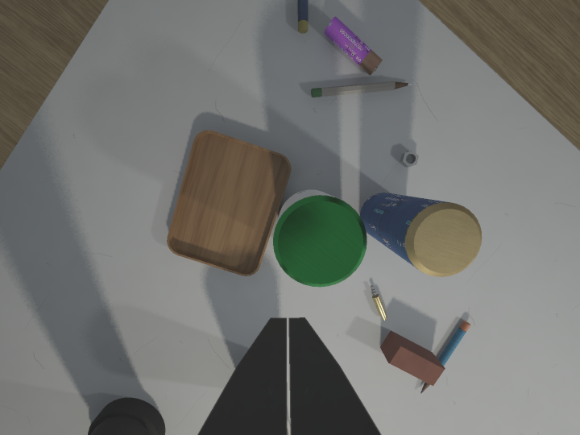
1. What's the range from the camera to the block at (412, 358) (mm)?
310 mm.
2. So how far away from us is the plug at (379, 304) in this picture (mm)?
324 mm.
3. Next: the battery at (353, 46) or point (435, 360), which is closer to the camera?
The battery at (353, 46).
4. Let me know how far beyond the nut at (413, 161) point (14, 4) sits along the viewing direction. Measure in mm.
706 mm.
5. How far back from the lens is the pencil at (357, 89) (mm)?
290 mm.
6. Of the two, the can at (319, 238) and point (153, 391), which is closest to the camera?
The can at (319, 238).
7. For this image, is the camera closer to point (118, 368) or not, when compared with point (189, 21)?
Nope.
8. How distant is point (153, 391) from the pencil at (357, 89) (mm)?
442 mm.
